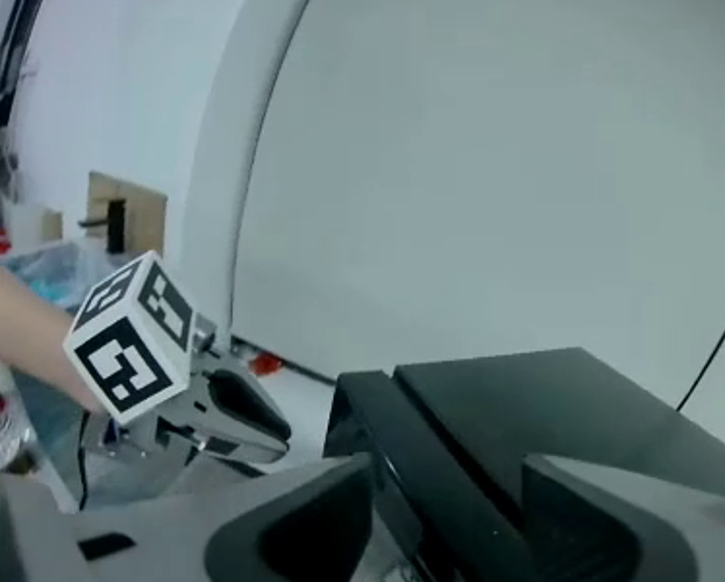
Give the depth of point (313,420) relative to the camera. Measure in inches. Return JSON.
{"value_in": 42.1}
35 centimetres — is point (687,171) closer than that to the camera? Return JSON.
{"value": false}
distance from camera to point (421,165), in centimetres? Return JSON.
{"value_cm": 78.2}
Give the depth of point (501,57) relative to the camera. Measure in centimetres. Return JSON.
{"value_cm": 62.7}
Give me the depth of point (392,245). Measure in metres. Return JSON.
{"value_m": 0.867}
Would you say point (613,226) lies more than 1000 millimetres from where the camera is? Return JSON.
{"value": false}
